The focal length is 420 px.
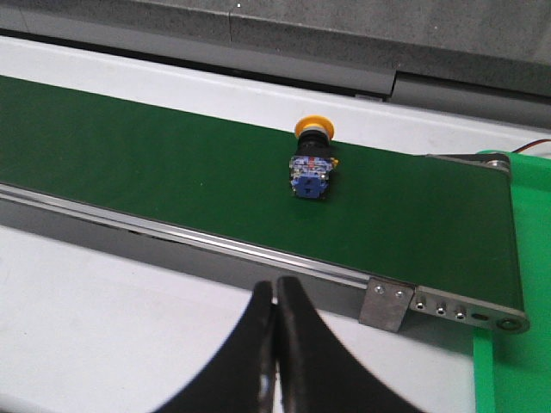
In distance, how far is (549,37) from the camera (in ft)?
1.739

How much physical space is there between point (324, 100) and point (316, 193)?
0.269 m

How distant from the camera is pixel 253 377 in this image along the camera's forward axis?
70 mm

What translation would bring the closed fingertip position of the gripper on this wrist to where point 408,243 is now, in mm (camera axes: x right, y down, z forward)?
(107, 7, 229)

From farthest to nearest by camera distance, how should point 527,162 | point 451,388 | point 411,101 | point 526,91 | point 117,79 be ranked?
point 117,79, point 411,101, point 526,91, point 527,162, point 451,388

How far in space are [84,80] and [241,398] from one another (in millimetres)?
667

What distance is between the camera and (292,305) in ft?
0.310

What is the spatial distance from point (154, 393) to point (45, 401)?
8.2cm

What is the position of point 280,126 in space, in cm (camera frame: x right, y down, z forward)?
(1.0, -9.4, 56.4)

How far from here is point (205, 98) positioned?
60.5cm

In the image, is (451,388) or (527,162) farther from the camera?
(527,162)

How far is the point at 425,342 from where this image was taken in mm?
362

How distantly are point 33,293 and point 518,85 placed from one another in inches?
22.58

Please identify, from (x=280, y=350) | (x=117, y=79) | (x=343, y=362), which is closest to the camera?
(x=343, y=362)

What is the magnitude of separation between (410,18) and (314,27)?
0.424 ft

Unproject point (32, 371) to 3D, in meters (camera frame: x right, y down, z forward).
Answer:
(-0.192, 0.140, 0.341)

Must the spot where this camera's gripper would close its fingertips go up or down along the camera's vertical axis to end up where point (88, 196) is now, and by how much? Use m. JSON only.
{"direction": "up", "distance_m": 0.032}

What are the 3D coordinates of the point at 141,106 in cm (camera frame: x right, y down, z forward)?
(-14.3, -9.8, 46.4)

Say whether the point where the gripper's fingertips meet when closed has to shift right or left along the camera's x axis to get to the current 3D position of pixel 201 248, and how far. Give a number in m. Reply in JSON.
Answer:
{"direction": "left", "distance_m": 0.065}

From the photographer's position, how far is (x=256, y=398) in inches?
2.51

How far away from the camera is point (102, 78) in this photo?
0.637 meters

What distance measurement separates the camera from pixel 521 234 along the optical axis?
44.2cm

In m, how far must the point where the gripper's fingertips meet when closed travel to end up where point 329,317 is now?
0.276

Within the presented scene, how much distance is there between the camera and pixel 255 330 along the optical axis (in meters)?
0.085

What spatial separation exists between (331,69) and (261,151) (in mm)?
229

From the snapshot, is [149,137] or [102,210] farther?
[149,137]

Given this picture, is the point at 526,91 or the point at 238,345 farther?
the point at 526,91
